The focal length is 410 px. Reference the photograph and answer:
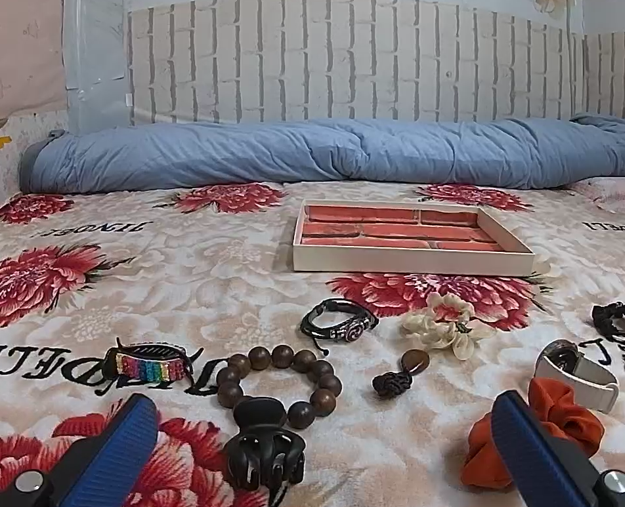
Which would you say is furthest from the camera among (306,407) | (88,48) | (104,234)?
(88,48)

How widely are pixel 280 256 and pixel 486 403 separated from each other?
1.160 feet

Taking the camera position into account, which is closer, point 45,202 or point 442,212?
point 442,212

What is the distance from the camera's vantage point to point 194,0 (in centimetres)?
122.9

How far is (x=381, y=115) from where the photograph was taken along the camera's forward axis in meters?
1.425

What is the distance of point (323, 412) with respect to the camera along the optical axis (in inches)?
10.85

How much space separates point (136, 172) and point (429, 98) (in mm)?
1050

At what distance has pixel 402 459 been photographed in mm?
232

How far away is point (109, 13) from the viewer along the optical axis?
3.937ft

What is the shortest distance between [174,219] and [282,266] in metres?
0.338

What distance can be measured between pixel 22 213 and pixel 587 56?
2.107 meters

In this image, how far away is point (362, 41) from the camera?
132.1 cm

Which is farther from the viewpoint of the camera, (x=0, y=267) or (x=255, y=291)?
(x=0, y=267)

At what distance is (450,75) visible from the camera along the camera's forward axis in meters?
1.370

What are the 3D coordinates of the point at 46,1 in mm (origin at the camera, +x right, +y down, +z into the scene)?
(-921, -898, 979)

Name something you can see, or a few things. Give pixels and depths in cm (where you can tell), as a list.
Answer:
- shallow tray (411, 263): 50.7 cm
- rainbow bracelet (149, 365)
- black cord bracelet (339, 321)
- rolled blue duvet (336, 155): 103.6 cm
- brown pendant (402, 372): 30.5 cm
- cream flower scrunchie (444, 327): 34.6 cm

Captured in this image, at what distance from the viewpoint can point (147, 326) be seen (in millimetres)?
384

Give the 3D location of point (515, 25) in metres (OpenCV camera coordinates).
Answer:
(0.797, -0.931, 1.289)
